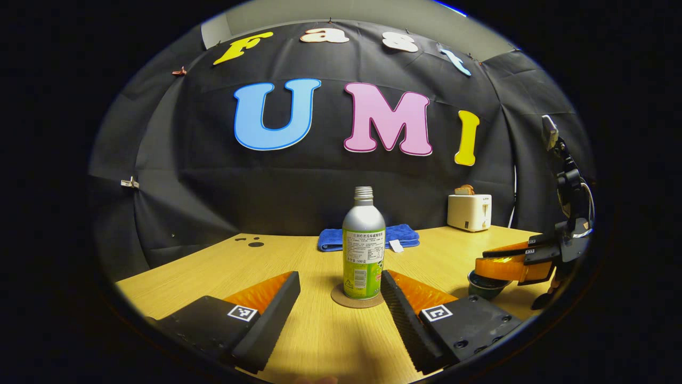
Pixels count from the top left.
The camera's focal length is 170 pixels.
Operator: Give me the depth of the folded blue towel at <402, 234>.
Options: 51.1 cm | 90.3 cm
Robot: 51.1 cm
Operator: What is the depth value of the white toaster at <469, 212>?
Options: 85.6 cm | 50.0 cm | 29.2 cm | 17.0 cm
Robot: 50.0 cm
Operator: For this image, is the round brown coaster at <349, 302> less than 50 cm away from the camera?
Options: Yes | No
Robot: Yes
Operator: Which one's nearer, the spot at pixel <323, 215> or the spot at pixel <449, 272>?
Options: the spot at pixel <449, 272> | the spot at pixel <323, 215>
Robot: the spot at pixel <449, 272>
Operator: Which one is more in the foreground, the spot at pixel <293, 139> or the spot at pixel <417, 220>?
Options: the spot at pixel <417, 220> | the spot at pixel <293, 139>
Robot: the spot at pixel <293, 139>
